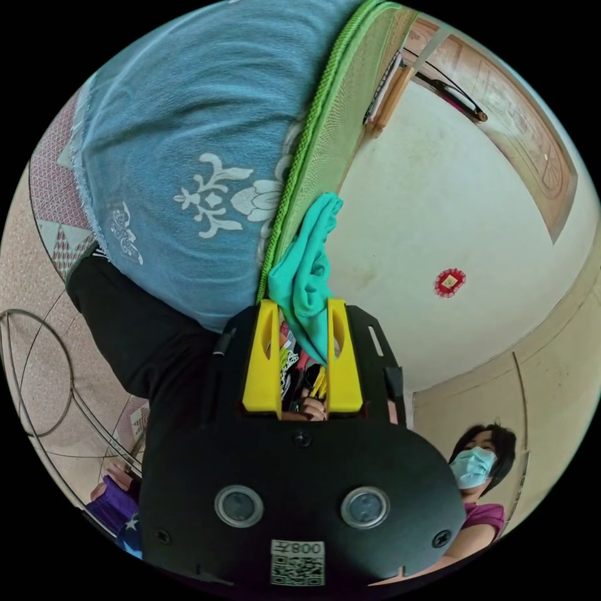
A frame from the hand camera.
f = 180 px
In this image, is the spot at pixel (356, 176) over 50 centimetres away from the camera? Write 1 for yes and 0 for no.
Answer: 1
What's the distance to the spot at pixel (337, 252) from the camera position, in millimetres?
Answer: 1738 millimetres
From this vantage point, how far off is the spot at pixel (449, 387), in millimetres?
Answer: 2834 millimetres
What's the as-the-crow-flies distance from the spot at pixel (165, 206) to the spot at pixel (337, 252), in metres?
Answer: 1.742 metres
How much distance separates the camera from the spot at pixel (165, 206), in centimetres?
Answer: 13.0 centimetres
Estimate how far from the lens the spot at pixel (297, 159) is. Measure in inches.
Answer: 4.4 inches
